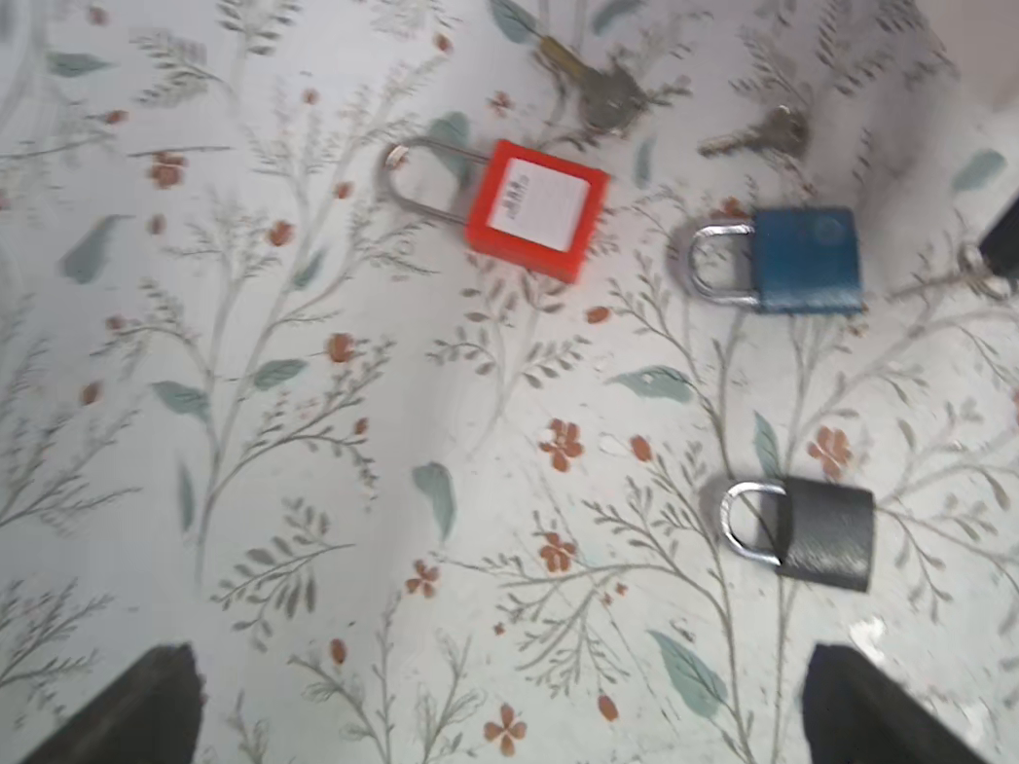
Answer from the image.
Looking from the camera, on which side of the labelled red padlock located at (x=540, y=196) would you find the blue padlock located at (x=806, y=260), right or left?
right
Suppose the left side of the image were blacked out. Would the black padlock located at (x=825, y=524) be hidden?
no
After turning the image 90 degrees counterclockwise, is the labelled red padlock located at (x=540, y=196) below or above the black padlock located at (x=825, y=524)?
below
